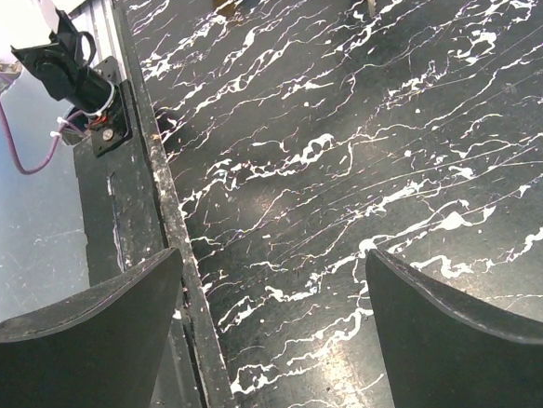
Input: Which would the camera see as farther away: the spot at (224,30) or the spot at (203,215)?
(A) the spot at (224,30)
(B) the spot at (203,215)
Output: (A) the spot at (224,30)
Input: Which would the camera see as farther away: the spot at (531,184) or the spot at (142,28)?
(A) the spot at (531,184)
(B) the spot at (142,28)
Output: (B) the spot at (142,28)
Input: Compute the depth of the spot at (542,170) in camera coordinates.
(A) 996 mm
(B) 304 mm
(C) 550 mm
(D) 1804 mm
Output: (B) 304 mm
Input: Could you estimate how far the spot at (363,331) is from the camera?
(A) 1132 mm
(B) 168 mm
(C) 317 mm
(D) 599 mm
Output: (C) 317 mm
